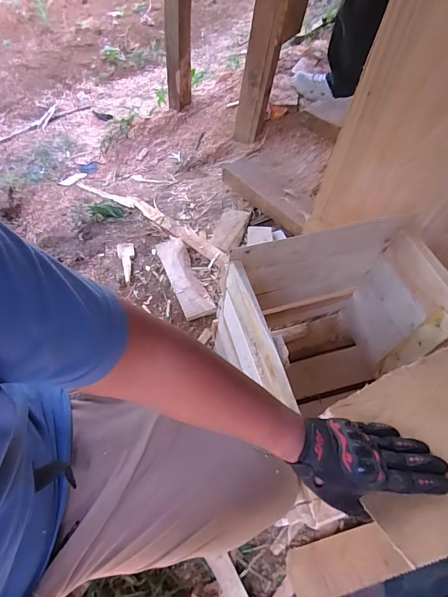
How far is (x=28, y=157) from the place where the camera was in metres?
1.806

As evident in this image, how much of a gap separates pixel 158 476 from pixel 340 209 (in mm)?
809

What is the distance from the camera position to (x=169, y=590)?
2.381ft

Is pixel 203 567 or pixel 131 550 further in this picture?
pixel 203 567

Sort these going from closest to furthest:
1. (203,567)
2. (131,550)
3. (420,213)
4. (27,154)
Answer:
(131,550) < (203,567) < (420,213) < (27,154)

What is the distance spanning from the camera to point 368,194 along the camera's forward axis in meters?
0.933

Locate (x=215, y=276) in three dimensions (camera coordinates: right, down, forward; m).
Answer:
(-0.032, -0.069, 1.119)

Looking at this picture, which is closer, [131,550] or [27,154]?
[131,550]

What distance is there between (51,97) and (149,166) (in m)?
1.280

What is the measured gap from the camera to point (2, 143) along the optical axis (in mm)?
1985

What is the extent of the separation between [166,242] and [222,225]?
19.8cm

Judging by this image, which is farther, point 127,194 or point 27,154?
point 27,154

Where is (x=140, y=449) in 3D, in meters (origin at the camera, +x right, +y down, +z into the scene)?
(-0.106, 0.183, 0.459)

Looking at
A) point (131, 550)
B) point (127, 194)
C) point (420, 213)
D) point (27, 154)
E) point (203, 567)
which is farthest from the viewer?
point (27, 154)

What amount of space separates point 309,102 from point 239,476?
58.11 inches

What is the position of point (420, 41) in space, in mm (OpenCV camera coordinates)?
(334, -447, 665)

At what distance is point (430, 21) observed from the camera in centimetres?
63.9

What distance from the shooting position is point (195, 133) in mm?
1644

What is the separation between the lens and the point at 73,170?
5.743ft

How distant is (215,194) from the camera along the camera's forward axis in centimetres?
134.8

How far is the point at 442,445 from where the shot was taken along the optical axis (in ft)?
1.833

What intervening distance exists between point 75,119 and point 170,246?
159.4 centimetres

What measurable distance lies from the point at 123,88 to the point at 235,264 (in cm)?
238.3
